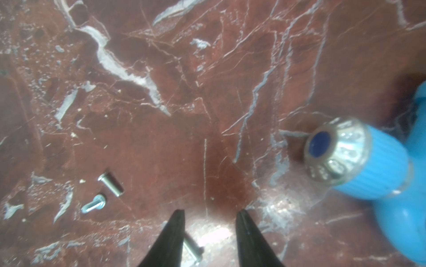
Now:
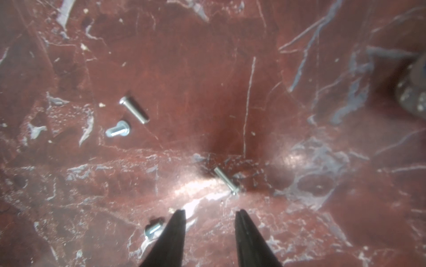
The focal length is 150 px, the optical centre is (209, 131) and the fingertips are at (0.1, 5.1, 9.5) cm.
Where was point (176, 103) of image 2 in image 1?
[147, 176]
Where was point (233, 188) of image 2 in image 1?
[197, 257]
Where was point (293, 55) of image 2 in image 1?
[232, 137]
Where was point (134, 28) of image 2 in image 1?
[116, 121]
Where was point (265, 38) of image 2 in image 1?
[211, 126]
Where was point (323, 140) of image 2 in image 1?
[267, 200]
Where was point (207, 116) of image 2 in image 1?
[173, 186]
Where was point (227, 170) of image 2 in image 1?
[194, 236]
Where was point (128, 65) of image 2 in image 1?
[109, 147]
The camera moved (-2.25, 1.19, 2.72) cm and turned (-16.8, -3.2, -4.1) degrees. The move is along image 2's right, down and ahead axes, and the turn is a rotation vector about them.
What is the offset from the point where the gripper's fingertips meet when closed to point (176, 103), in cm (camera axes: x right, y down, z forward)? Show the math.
Match in image 1: (147, 176)
Lens distortion: small, but non-square pixels can throw off triangulation
Depth: about 10.7 cm
Right of the camera = (x - centre x) * depth / focal length = (176 - 209) * 10.7 / 150 = -2.4 cm
Down from the camera = (y - centre y) * depth / focal length = (103 - 131) * 10.7 / 150 = -2.0 cm
From the fingertips = (right, down, depth) - fingertips = (-2.4, -2.0, 10.7) - (0.1, 5.1, 9.5) = (-2.5, -7.1, 1.2) cm
Would the fingertips close on that exact spot? no
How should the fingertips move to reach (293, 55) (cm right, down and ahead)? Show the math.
Match in image 1: (232, 137)
Lens distortion: small
Corrected for the turn = (232, 137) rotated by (16.8, 3.2, 4.1) degrees = (243, 94)
Shift in x = 243 - 293 = -50 px
Pixels from centre = 243 - 209 = 34 px
Depth = (focal length * move right - pixels from centre * move ahead) / shift = (150 * (-2.25) - 34 * 2.72) / (-50) = (-337.5 - 92.48) / (-50) = -429.98 / (-50) = 8.6 cm
Right of the camera: about 4.8 cm
Down from the camera: about -4.0 cm
From the fingertips = (right, down, depth) - fingertips = (4.8, -4.0, 8.6) - (0.1, 5.1, 9.5) = (4.7, -9.1, -0.9) cm
Would the fingertips close on that exact spot? no
